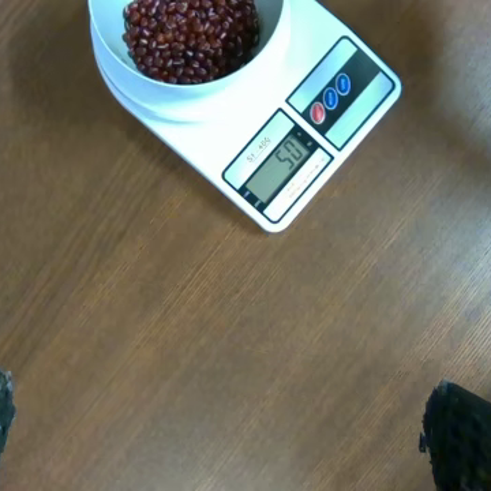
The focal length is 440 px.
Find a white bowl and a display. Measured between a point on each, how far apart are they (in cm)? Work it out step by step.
White bowl: at (180, 102), depth ≈ 30.9 cm
Display: at (281, 165), depth ≈ 32.9 cm
Difference across the image ≈ 8.3 cm
Depth difference = 32.9 − 30.9 = 2.0 cm
Straight-line distance = √(difference across the image² + depth difference²) = √(8.3² + 2.0²) = 8.5 cm
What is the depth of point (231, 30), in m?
0.297
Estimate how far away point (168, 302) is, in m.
0.344
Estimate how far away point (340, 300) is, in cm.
34.2
